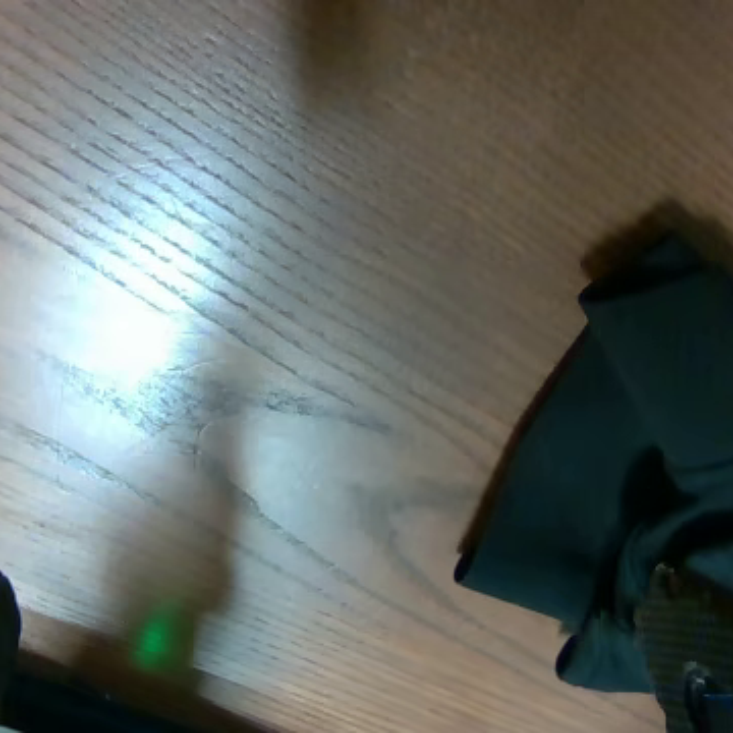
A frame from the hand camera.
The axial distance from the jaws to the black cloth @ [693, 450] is 10.0 centimetres.
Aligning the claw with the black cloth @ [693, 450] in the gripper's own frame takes 11.3 centimetres to the right and 4.0 centimetres down.
